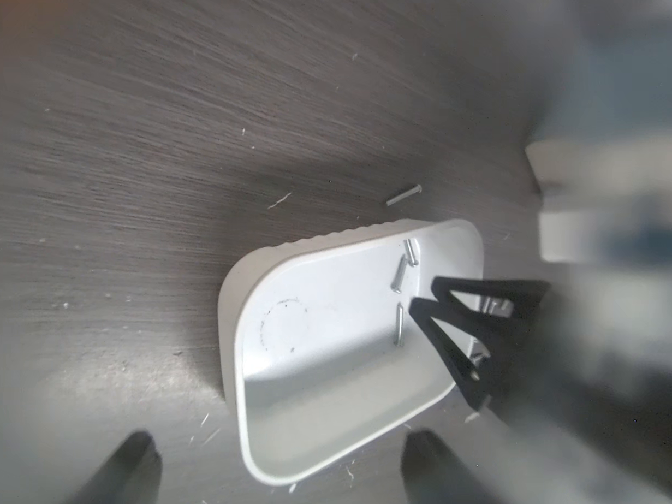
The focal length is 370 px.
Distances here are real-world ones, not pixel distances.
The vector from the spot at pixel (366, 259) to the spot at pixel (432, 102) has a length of 151 millimetres.
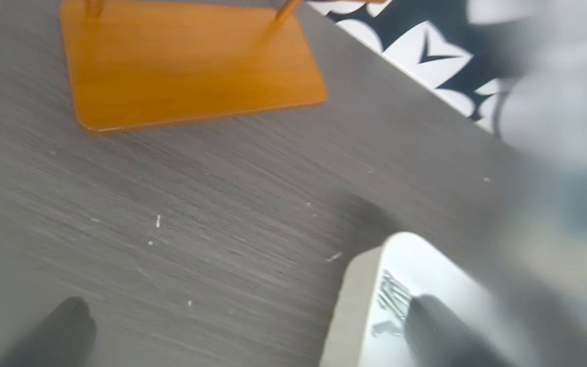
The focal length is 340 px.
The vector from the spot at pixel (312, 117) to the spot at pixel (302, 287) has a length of 190 millimetres.
